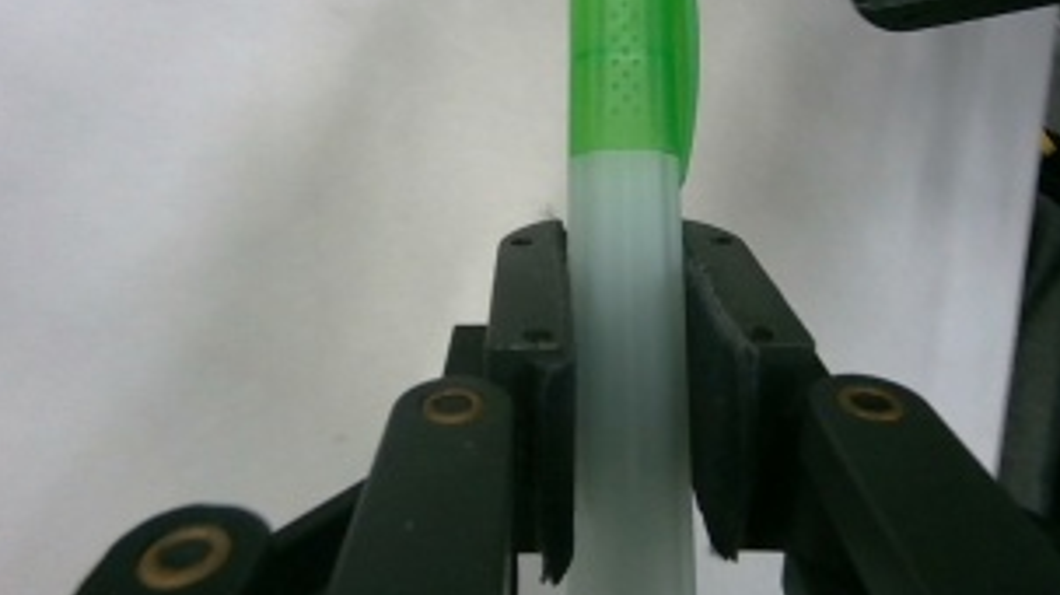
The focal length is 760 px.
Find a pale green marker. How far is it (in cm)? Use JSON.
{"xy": [631, 589], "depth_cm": 8.1}
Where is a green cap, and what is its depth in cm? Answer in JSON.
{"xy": [631, 19], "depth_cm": 10.4}
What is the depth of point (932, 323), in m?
0.19
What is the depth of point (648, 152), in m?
0.10
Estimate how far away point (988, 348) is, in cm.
19.3
